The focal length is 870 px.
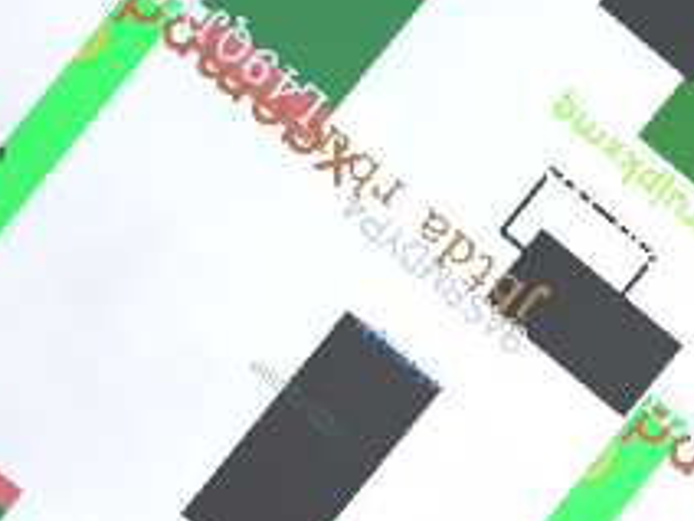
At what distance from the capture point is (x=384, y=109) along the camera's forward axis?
175mm

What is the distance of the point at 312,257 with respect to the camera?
169 millimetres

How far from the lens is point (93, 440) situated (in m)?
0.157

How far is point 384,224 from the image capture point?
172 mm

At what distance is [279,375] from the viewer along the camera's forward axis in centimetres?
16.5

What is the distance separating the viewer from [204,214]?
16.6cm

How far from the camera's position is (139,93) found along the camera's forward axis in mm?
167

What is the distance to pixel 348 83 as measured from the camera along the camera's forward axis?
0.573 feet
